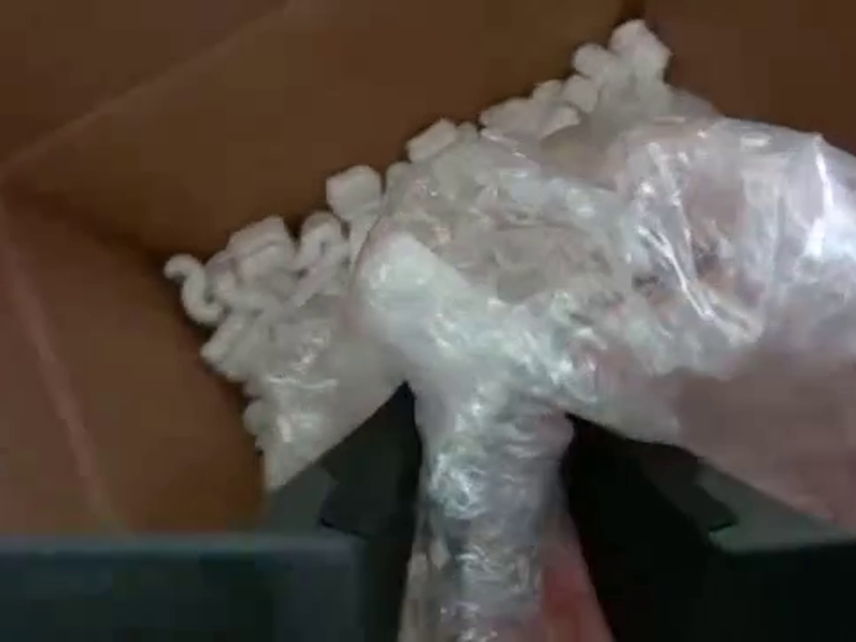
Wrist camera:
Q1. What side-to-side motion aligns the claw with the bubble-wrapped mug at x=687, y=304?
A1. Measured sideways from the fingers, the position of the bubble-wrapped mug at x=687, y=304 is 2.2 cm to the right.

